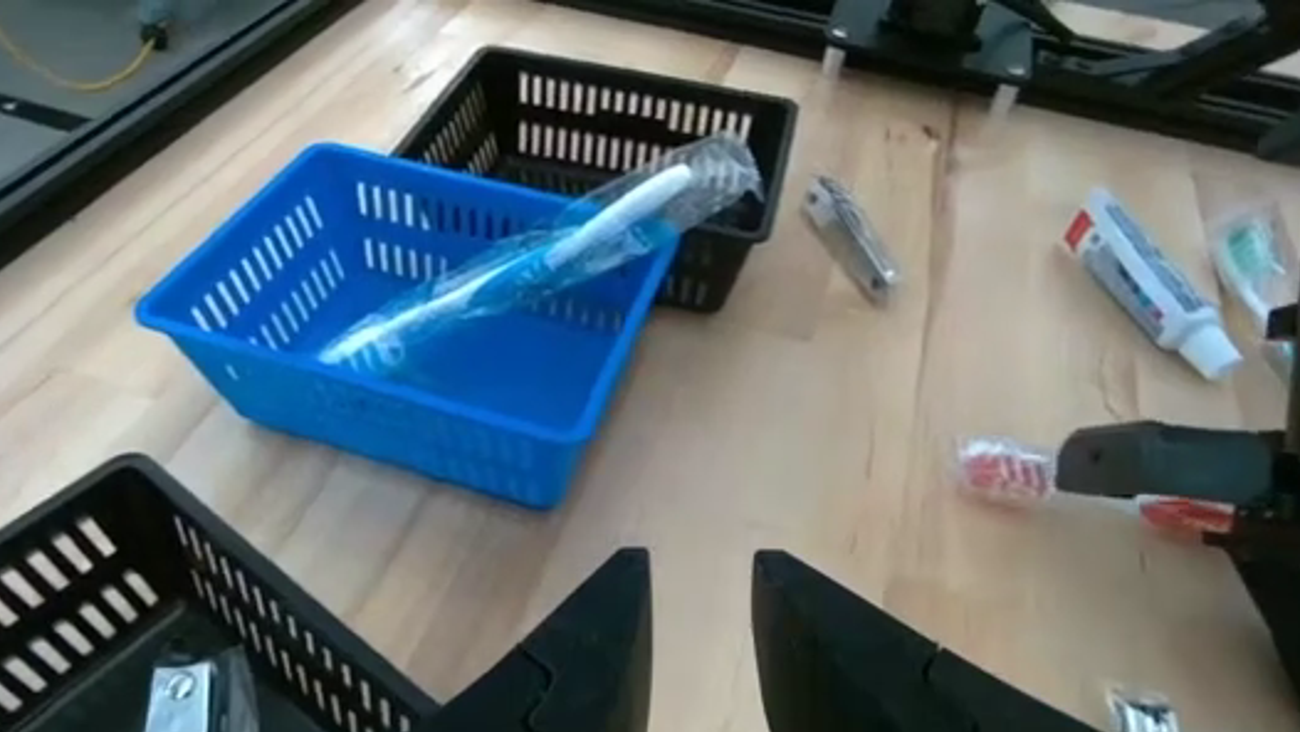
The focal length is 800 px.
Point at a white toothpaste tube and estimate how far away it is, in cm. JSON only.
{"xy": [1128, 263], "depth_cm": 36.5}
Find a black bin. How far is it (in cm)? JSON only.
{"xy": [544, 122], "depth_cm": 39.6}
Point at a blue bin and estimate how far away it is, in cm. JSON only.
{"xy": [364, 221], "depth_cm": 32.8}
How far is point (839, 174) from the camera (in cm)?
43.0
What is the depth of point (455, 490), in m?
0.282
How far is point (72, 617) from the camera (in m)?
0.221
